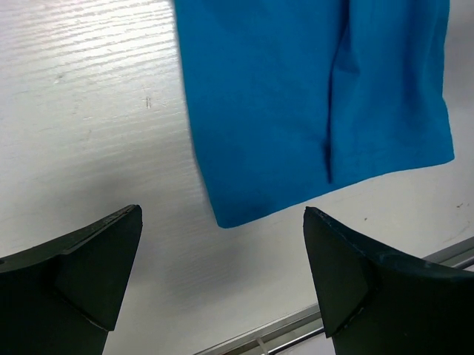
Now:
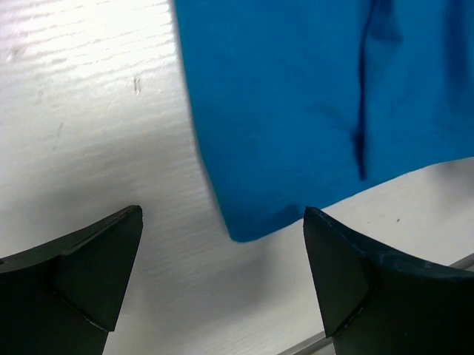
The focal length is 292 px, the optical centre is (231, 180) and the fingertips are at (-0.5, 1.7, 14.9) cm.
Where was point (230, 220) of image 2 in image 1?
[218, 211]
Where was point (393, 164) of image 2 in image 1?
[356, 171]
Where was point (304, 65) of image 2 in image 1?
[282, 89]
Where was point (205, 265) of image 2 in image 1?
[197, 247]
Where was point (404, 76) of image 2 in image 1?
[365, 100]
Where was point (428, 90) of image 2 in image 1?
[386, 112]
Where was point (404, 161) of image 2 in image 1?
[366, 169]
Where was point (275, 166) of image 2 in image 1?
[256, 168]
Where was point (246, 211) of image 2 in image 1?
[231, 203]
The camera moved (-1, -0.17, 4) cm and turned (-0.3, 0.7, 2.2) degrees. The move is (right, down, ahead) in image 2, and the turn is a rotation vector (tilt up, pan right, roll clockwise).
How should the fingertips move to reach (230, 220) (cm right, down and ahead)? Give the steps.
Same point in image 1: (218, 211)
Lens distortion: small
With the camera's turn undone = (218, 211) rotated by (0.3, -0.7, -2.2) degrees = (216, 210)
Disparity in x = 216 − 230 = -14 px
Pixels from centre = 216 − 231 = -15 px
Depth = (focal length × move right − pixels from centre × move ahead) ÷ disparity = (292 × (-1) − (-15) × 4) ÷ (-14) = (-292 − (-60)) ÷ (-14) = -232 ÷ (-14) = 16.6 cm
Right of the camera = (x − centre x) × depth ÷ focal length = (230 − 231) × 16.6 ÷ 292 = -0.1 cm
Down from the camera = (y − centre y) × depth ÷ focal length = (220 − 180) × 16.6 ÷ 292 = 2.3 cm
From the fingertips = (right, down, depth) − fingertips = (-0.1, 2.3, 16.6) − (-0.5, 1.7, 14.9) = (0.4, 0.6, 1.7) cm
Would closing now pinch that exact spot? maybe
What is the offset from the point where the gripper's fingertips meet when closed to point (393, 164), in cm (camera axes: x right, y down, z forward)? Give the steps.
Same point in image 1: (356, 171)
Lens distortion: small
With the camera's turn undone = (356, 171) rotated by (0.3, -0.7, -2.2) degrees = (351, 165)
Disparity in x = 351 − 393 = -42 px
Pixels from centre = 351 − 231 = 120 px
Depth = (focal length × move right − pixels from centre × move ahead) ÷ disparity = (292 × (-1) − 120 × 4) ÷ (-42) = (-292 − 480) ÷ (-42) = -772 ÷ (-42) = 18.4 cm
Right of the camera = (x − centre x) × depth ÷ focal length = (393 − 231) × 18.4 ÷ 292 = 10.2 cm
Down from the camera = (y − centre y) × depth ÷ focal length = (164 − 180) × 18.4 ÷ 292 = -1.0 cm
From the fingertips = (right, down, depth) − fingertips = (10.2, -1.0, 18.4) − (-0.5, 1.7, 14.9) = (10.7, -2.7, 3.5) cm
Would closing now pinch that exact spot? no
